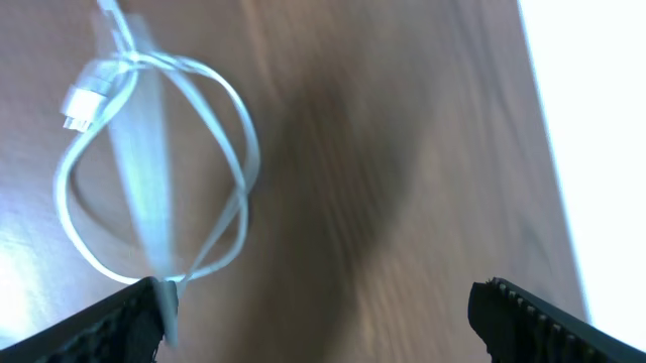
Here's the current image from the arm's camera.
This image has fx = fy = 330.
Prompt: Find the distance between pixel x=428, y=35 and pixel x=334, y=108. In metres, please.
Response: around 0.142 meters

Prompt: How far from the camera would you say pixel x=445, y=170 is, in metres?
Response: around 0.340 meters

Prompt: Kindly provide the distance between pixel x=292, y=320 and pixel x=105, y=120. In metres, please.
Response: around 0.187 meters

Prompt: Given 0.08 meters, is pixel x=172, y=132 nearer the camera than that? Reply YES or NO.
Response: NO

Prompt: Estimate the distance between the camera and pixel x=428, y=35. In metres, please.
Response: around 0.330 meters

Prompt: How far back from pixel x=105, y=120 is pixel x=292, y=320 along the optical axis, in metres?
Response: around 0.060 meters

